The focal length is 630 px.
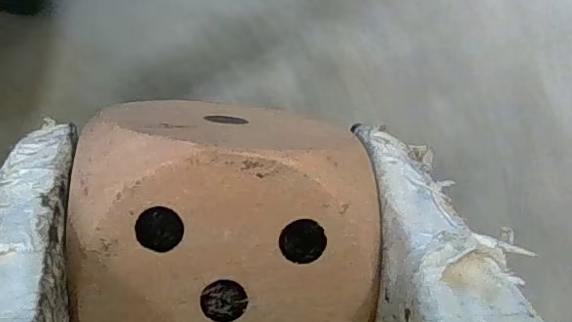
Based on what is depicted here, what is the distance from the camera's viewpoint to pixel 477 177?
0.77 metres

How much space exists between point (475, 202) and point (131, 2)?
1.548ft

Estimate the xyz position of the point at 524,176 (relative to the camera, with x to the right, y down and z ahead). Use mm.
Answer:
(261, 19, 775)

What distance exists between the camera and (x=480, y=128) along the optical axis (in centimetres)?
78.6

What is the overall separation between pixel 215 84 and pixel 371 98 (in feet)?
0.60

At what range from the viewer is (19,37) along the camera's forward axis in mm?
753

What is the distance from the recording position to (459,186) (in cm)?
75.9

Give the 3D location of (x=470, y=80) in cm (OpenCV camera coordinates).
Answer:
(21.0, -9.4, 80.3)

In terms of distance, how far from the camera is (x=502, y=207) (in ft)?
2.50

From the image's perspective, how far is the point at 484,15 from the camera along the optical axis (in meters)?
0.83

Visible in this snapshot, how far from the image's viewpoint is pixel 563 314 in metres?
0.73

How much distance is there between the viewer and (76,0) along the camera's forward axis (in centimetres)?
77.1

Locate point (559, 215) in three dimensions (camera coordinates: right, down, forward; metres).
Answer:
(0.295, 0.062, 0.766)

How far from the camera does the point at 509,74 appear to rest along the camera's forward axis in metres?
0.81

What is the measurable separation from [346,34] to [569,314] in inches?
15.59

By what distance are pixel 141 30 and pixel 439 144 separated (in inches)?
14.92
